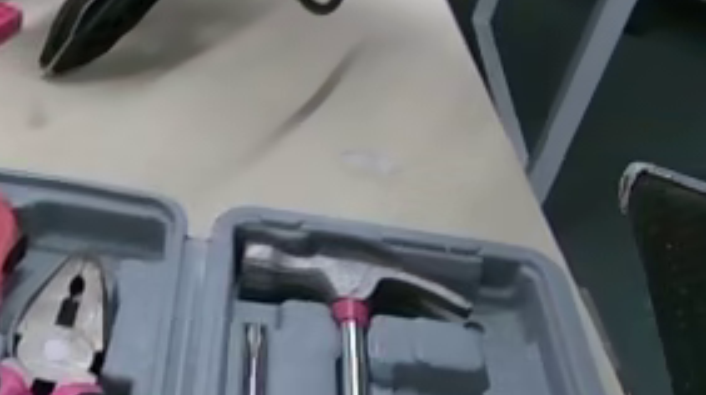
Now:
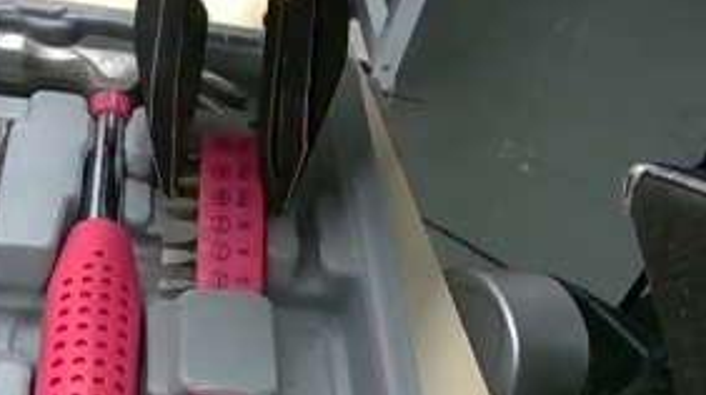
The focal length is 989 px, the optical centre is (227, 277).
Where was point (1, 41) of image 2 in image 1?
[250, 251]
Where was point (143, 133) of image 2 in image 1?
[382, 340]
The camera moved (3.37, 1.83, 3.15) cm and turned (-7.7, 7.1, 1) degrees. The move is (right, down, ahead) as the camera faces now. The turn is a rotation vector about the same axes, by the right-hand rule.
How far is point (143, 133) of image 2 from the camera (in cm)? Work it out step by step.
In image 1: (382, 340)
Lens distortion: small
Corrected for the turn = (382, 340) rotated by (7.7, -7.1, -1) degrees = (258, 205)
Disparity in x = 258 − 143 = 115 px
Pixels from centre = 258 − 227 = 31 px
Depth = (focal length × move right − pixels from centre × move ahead) / disparity = (989 × 3.37 − 31 × 3.15) / 115 = (3332.93 − 97.65) / 115 = 3235.28 / 115 = 28.1 cm
